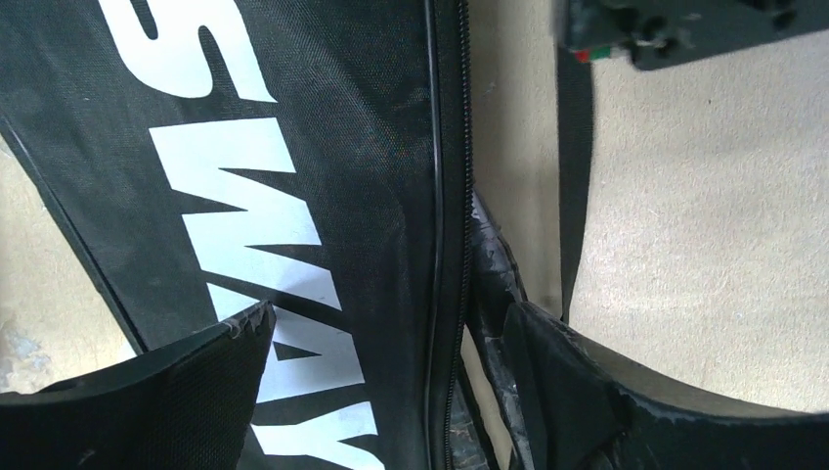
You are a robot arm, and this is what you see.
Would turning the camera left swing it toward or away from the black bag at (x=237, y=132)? toward
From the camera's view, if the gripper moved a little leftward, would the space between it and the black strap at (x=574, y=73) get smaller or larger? larger
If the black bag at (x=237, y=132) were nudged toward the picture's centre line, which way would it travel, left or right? right
